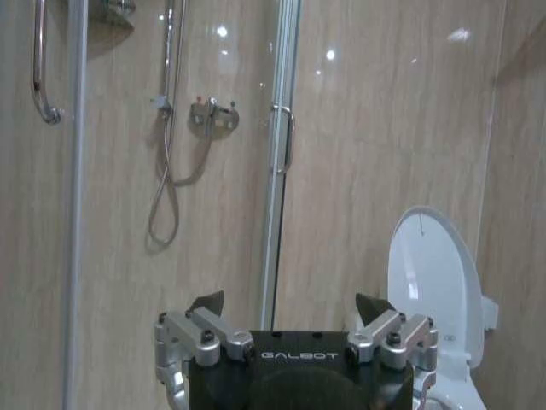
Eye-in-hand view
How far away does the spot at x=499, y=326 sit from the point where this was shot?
About 1.26 m from the camera.
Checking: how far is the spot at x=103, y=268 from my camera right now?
I'd say 1.14 m.
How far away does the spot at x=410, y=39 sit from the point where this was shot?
Roughly 1.33 m.
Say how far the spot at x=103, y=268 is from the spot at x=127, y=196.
About 0.24 m apart.
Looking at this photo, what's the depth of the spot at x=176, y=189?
Estimated at 1.18 m.
